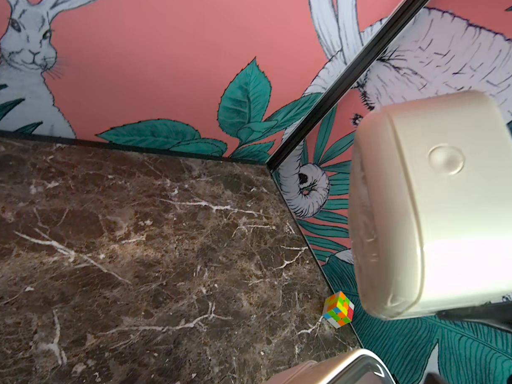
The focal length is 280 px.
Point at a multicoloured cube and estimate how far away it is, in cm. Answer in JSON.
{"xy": [339, 308], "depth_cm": 71.8}
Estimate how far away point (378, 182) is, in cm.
14.2
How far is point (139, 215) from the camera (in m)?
0.544
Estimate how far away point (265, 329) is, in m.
0.597
